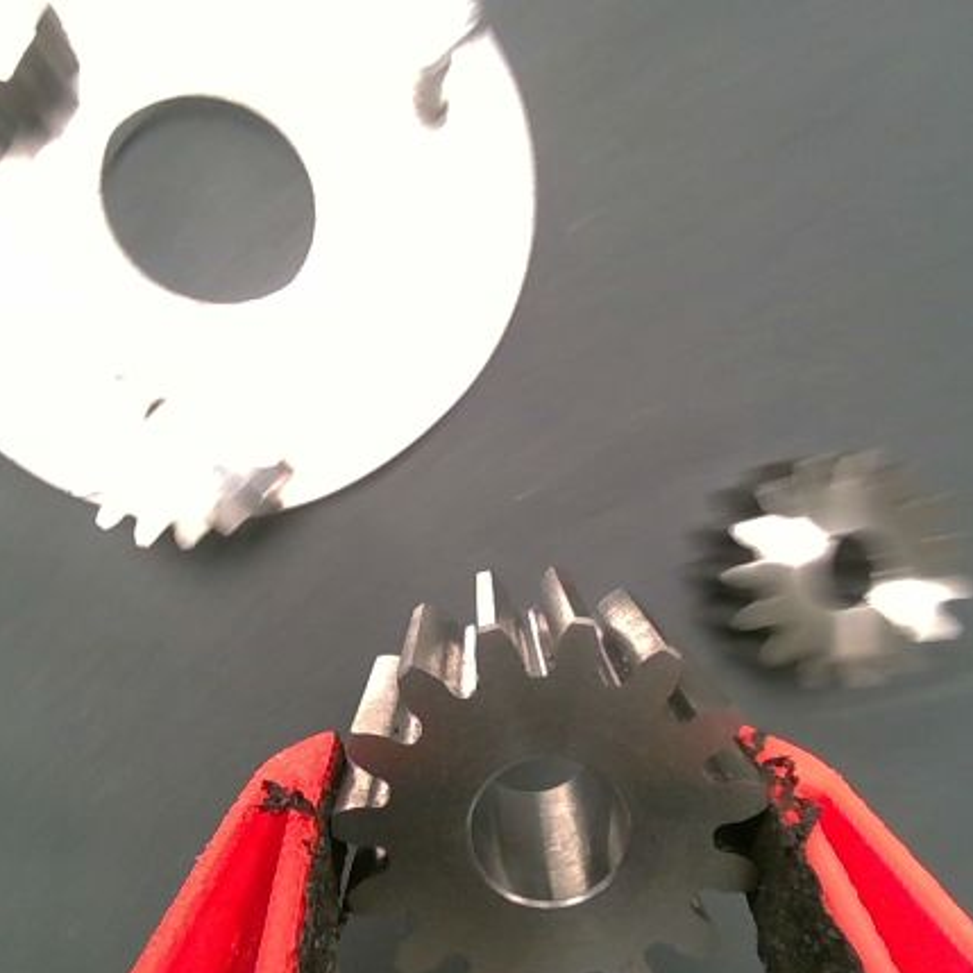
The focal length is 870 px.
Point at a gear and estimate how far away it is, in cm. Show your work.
Position in the image: (552, 731)
Endpoints: (409, 918), (684, 668)
Span in pixels = √((684 − 409)² + (918 − 668)²) = 372 px
Real span ≈ 3.6 cm
Distance = focal length × real span ÷ span in pixels = 870 × 3.6 ÷ 372 = 8.4 cm
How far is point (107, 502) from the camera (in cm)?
19.4
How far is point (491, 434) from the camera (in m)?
0.206
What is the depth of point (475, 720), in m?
0.080
